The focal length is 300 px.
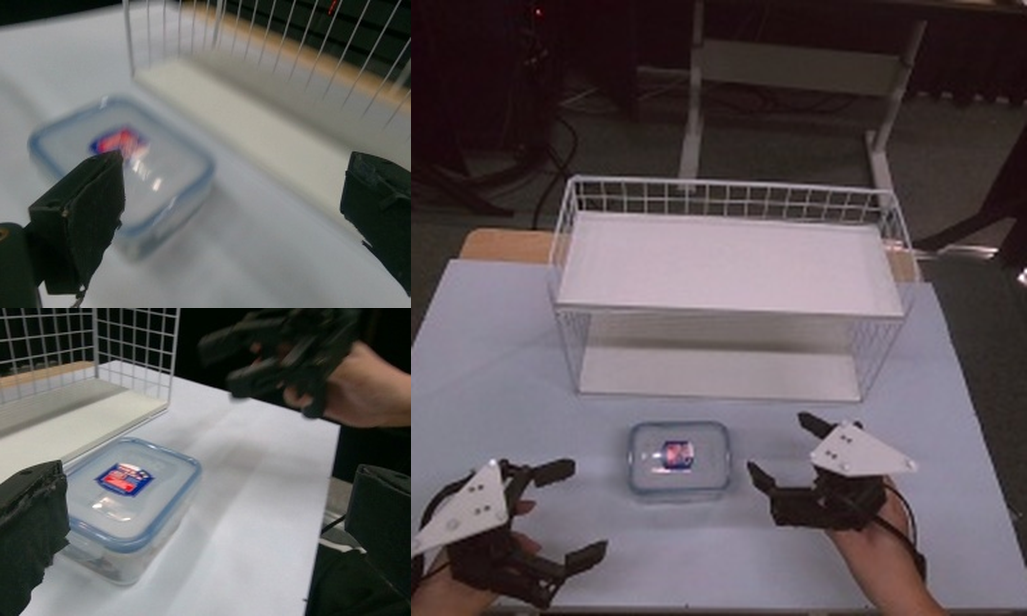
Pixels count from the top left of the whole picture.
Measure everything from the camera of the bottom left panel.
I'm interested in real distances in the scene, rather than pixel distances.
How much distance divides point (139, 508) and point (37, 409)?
0.272m

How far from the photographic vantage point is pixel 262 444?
17.06 inches

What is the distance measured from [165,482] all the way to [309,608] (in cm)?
20.1

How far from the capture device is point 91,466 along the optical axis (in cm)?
23.3

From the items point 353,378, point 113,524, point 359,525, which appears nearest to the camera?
point 359,525

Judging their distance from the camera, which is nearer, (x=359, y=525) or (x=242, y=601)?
(x=359, y=525)

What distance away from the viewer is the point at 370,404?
303mm

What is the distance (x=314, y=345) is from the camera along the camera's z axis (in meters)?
0.249

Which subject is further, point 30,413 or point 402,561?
point 30,413

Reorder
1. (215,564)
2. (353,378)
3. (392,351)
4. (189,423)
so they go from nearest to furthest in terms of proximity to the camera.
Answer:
(215,564) < (353,378) < (189,423) < (392,351)

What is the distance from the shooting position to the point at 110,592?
0.649 feet

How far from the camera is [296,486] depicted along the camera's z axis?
0.354m

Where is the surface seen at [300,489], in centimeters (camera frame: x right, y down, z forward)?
(10.8, 3.1, 35.0)

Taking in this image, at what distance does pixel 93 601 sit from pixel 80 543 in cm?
4.2

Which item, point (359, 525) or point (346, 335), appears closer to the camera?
point (359, 525)

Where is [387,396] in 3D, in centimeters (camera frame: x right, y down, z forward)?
(17.2, -6.2, 29.5)

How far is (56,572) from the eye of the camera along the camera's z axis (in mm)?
201

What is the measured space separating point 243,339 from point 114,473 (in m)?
0.187

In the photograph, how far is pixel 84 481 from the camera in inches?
8.46

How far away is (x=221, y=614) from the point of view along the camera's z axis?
0.201 meters

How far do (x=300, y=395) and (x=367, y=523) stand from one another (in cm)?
22.9

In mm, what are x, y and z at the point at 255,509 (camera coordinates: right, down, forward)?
(50, 48, 305)

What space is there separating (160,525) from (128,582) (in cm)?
5.1
